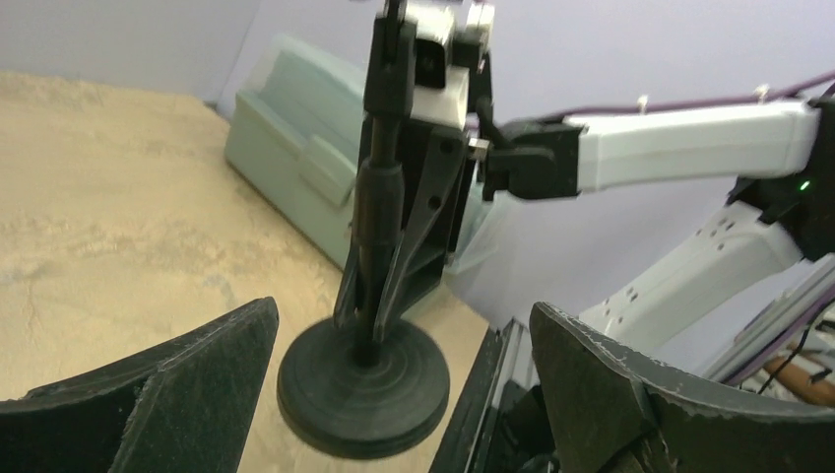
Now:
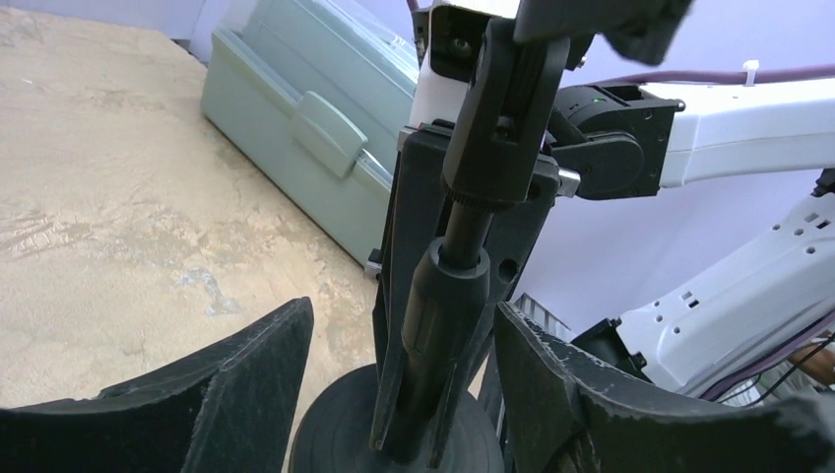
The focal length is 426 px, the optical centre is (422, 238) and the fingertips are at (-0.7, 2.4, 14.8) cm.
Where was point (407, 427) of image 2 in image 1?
[365, 331]
